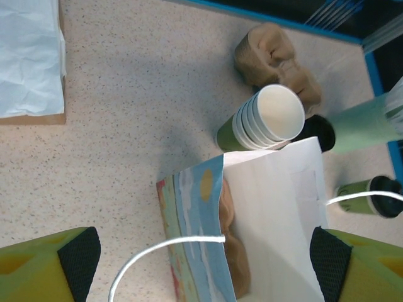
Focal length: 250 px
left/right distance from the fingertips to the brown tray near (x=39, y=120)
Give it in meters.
0.258 meters to the left
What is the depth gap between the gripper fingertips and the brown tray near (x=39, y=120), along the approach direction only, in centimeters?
28.4 centimeters
